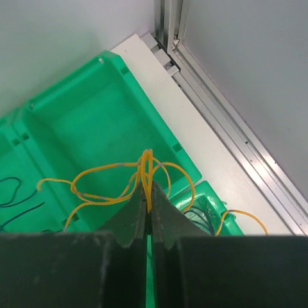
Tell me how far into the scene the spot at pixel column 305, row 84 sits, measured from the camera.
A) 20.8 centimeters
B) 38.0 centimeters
A)
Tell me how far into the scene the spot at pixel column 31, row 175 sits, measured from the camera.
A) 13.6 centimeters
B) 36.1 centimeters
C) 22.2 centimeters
C)
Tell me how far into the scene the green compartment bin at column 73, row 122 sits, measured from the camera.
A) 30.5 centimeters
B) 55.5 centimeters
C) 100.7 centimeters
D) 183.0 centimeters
A)
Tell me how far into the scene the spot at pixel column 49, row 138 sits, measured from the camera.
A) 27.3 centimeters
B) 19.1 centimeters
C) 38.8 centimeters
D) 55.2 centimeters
A)
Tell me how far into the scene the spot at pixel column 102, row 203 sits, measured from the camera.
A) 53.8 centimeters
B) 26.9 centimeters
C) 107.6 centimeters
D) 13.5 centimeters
B)
